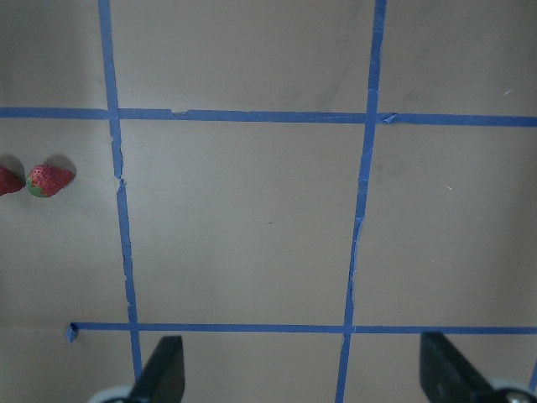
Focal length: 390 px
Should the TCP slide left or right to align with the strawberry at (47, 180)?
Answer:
left
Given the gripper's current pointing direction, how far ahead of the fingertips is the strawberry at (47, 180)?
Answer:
204 mm
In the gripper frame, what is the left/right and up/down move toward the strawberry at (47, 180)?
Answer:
220 mm left; 58 mm up
